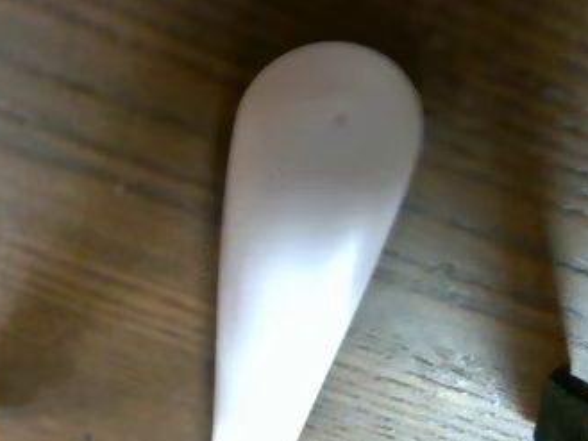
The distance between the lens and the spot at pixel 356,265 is 7.9 centimeters.
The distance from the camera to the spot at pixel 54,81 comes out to 7.1 centimeters.
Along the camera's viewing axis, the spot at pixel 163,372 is 9.6 centimeters out.
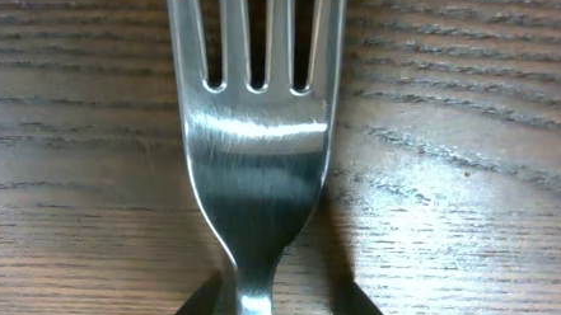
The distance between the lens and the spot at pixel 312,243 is 9.0 centimeters.
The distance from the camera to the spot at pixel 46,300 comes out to 9.9 centimeters.
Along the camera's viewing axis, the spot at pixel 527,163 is 7.9 centimeters out.
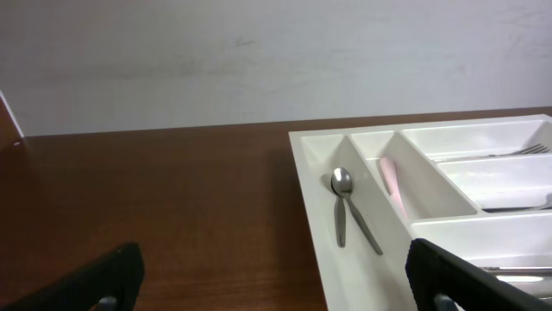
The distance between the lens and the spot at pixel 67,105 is 58.5 centimeters.
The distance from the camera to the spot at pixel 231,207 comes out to 37.9 centimeters.
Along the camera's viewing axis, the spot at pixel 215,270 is 29.3 centimeters out.
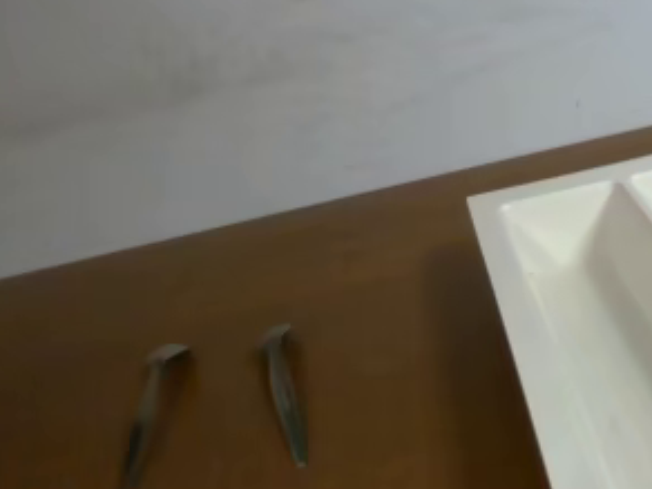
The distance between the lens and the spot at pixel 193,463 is 38.2 centimeters.
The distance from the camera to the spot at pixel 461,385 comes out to 37.1 centimeters.
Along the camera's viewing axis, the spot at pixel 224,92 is 60.1 centimeters out.
